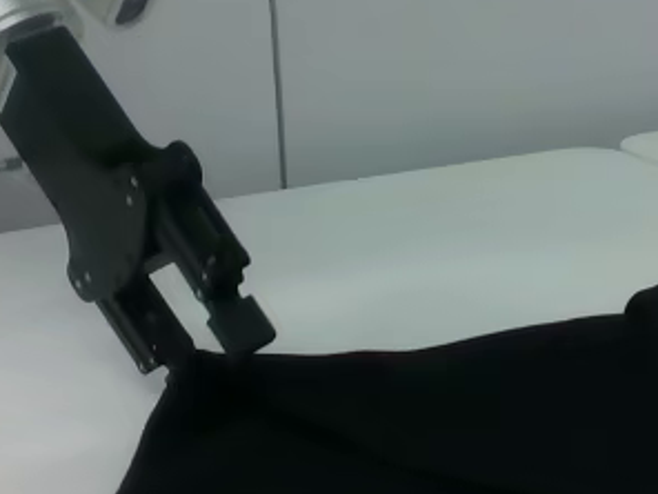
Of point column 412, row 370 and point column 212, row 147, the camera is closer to point column 412, row 370.
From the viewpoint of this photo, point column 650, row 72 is 0.937 metres away.
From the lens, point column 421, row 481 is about 0.445 metres away.
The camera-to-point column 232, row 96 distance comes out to 0.859 metres.
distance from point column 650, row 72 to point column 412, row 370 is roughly 0.485 metres
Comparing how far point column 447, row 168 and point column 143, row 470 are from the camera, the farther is point column 447, row 168.
